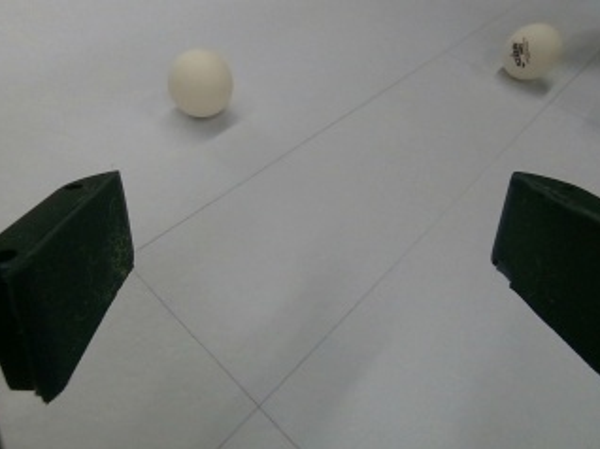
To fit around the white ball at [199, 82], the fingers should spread 3.8 centimetres.
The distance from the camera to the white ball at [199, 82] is 23.7 centimetres.
